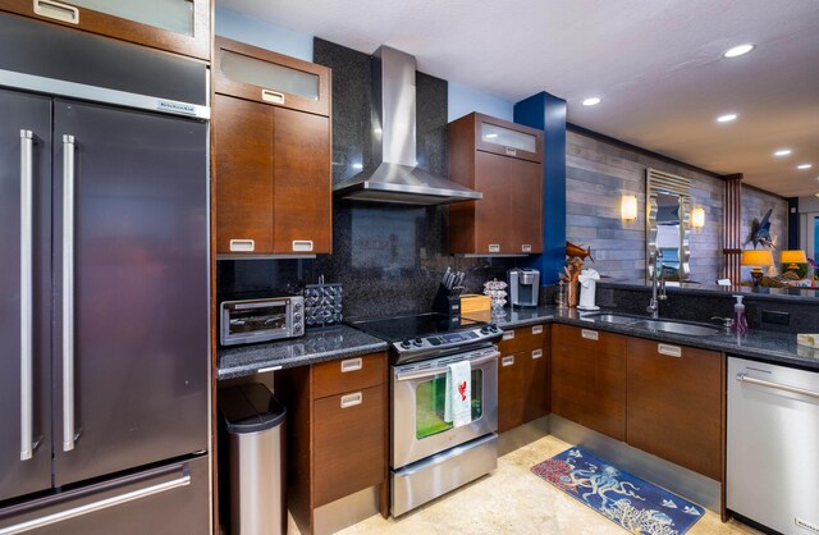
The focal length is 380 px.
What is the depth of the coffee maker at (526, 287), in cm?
321.3
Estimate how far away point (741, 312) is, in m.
2.23
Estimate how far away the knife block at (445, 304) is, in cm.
275.4
